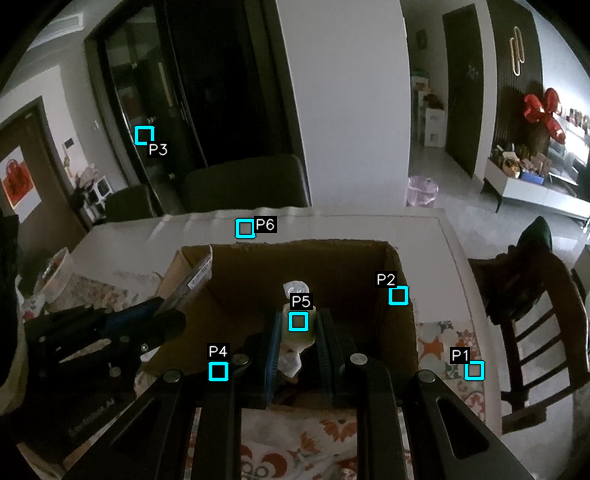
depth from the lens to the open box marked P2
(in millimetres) 174 mm
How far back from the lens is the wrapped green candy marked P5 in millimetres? 113 mm
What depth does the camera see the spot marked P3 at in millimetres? 1313 mm
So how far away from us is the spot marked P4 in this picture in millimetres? 68 mm
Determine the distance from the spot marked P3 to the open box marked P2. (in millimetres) 1987 mm
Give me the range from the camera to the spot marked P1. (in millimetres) 210 mm
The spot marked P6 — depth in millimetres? 517 mm
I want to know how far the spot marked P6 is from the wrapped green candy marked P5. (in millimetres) 432 mm
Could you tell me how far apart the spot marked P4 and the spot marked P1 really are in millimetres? 326 mm
